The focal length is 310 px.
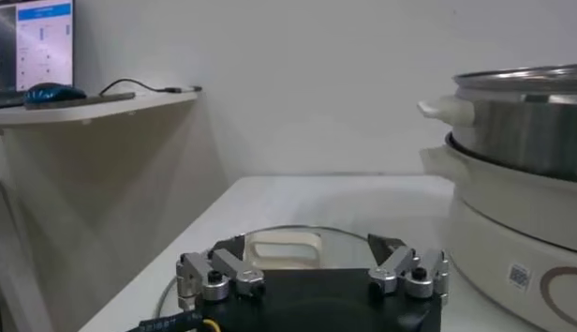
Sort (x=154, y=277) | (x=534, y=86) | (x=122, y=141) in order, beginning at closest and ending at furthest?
(x=534, y=86)
(x=154, y=277)
(x=122, y=141)

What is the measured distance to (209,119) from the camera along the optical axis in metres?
0.739

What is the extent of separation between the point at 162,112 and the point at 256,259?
0.559 meters

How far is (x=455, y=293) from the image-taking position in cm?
32.2

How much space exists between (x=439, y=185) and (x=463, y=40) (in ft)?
0.920

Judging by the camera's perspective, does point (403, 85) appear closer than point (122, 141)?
Yes

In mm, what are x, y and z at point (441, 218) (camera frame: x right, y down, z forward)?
(241, 83, 479)

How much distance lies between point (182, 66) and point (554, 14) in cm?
74.3

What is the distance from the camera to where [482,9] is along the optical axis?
1.844 ft

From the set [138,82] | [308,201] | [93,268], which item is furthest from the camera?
[93,268]

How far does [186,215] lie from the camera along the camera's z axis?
0.828 m

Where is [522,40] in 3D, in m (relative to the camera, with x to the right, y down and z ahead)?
(0.434, -0.232, 0.563)

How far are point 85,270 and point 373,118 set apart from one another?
3.198ft

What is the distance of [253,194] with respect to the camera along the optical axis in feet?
2.082

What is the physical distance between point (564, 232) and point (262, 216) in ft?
1.311

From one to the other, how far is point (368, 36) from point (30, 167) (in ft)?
3.243

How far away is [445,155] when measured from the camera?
1.093 ft

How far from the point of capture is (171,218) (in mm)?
840

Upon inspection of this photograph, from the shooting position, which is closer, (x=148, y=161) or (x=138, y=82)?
(x=138, y=82)

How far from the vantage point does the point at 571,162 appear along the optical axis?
0.216m

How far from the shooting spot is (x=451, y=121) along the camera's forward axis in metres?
0.300

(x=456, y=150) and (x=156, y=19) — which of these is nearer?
(x=456, y=150)

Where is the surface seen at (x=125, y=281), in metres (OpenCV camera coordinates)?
(-0.501, 0.357, 0.944)
